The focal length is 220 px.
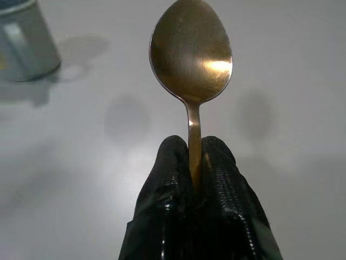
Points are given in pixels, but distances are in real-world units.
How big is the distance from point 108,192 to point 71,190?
3.0cm

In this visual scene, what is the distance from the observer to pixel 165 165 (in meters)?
0.07

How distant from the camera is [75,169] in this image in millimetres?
186

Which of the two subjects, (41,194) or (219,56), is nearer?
(219,56)

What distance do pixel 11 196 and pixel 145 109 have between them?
0.452ft

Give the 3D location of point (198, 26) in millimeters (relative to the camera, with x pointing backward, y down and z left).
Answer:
(-115, -54, -13)

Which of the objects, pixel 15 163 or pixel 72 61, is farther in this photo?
pixel 72 61

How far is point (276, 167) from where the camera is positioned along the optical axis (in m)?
0.18

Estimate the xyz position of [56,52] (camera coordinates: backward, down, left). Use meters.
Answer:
(-0.291, -0.102, 0.158)

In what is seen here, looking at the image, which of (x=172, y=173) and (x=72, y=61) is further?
(x=72, y=61)

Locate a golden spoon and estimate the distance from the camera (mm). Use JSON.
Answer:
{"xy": [191, 57], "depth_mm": 113}

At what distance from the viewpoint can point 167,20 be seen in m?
0.11

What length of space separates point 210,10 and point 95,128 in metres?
0.15

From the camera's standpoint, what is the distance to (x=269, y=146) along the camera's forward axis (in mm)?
199

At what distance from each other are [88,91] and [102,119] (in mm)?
53

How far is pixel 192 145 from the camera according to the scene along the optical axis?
0.315 ft

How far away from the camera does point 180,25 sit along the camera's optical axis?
0.11m

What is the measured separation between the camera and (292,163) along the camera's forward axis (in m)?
0.19
